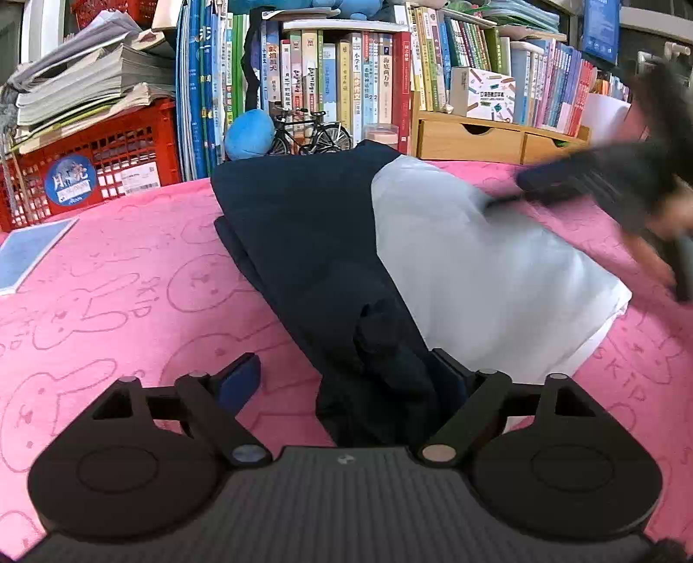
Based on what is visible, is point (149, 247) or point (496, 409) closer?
point (496, 409)

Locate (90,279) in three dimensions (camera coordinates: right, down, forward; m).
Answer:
(-0.219, 0.000, 0.215)

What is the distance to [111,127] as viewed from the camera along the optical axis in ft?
0.993

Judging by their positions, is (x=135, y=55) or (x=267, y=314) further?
(x=135, y=55)

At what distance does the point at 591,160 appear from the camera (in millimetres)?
135

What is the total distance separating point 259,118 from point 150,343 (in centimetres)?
32.5

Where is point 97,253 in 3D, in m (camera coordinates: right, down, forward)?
(-0.244, -0.026, 0.250)

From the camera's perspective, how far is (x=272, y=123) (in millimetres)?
390

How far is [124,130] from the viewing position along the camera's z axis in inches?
12.44

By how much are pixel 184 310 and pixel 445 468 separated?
0.182m

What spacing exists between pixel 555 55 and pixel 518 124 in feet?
0.716

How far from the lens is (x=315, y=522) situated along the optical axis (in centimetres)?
4.2

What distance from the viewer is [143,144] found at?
338 millimetres

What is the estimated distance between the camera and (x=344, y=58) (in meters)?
0.413

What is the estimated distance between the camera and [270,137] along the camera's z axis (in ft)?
1.280

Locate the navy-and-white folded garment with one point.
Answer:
[328, 242]

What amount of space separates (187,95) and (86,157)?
0.550 feet

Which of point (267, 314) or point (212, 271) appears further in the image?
point (212, 271)
